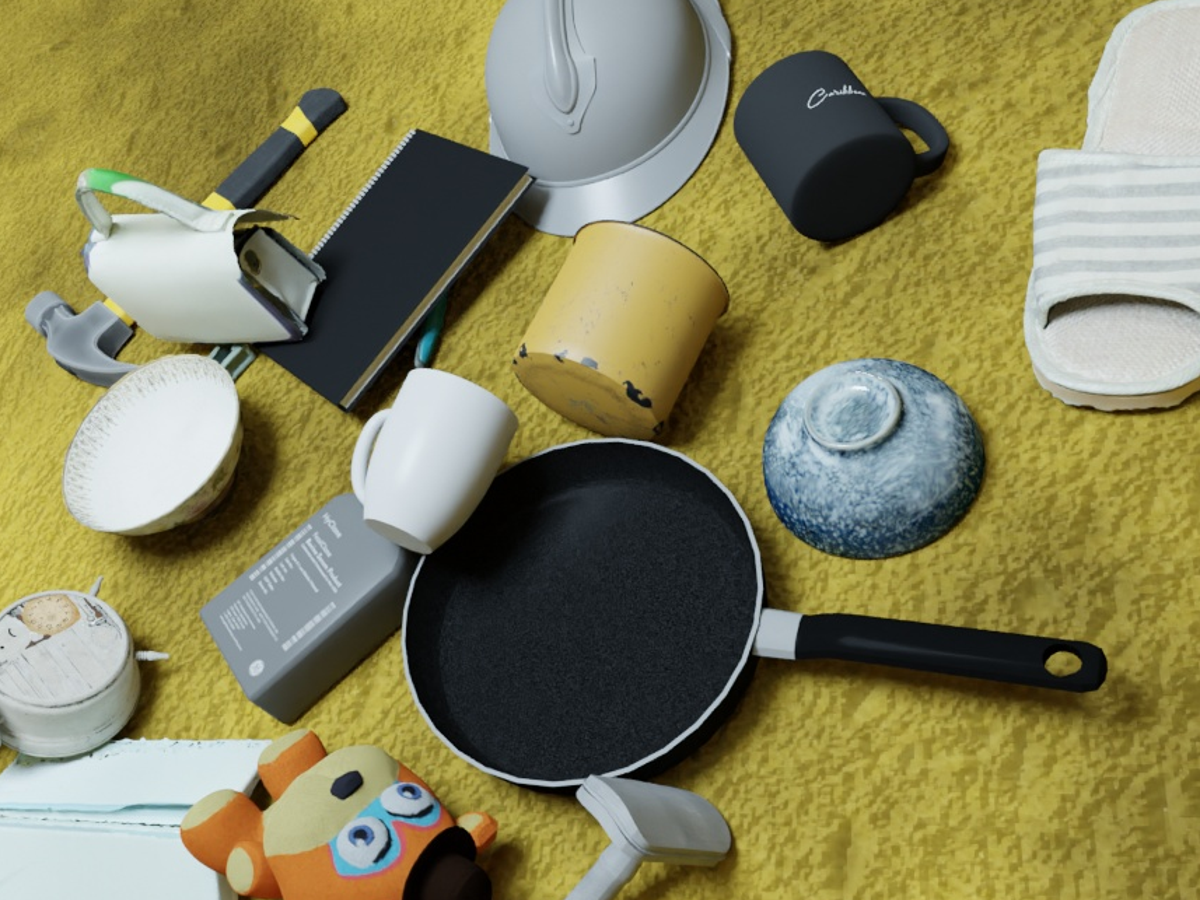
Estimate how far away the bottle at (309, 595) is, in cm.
79.0
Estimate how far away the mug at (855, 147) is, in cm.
77.6
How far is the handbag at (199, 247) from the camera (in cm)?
89.8
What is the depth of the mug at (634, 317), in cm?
76.8
